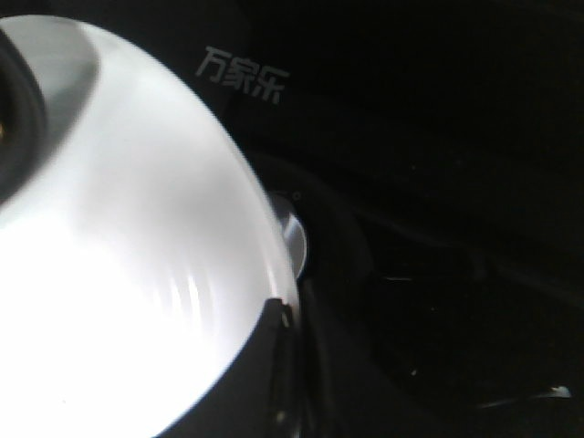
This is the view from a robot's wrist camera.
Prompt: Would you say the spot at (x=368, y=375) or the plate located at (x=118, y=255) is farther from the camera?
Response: the plate located at (x=118, y=255)

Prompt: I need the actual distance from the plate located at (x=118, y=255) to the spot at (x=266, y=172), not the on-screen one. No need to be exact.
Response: ~0.07 metres

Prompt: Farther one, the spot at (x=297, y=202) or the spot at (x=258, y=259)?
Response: the spot at (x=297, y=202)

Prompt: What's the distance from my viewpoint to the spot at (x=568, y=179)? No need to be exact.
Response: ~0.16 metres

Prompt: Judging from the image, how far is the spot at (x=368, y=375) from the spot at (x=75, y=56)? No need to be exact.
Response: ~0.13 metres

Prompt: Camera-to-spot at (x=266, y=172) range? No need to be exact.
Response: ~0.19 metres

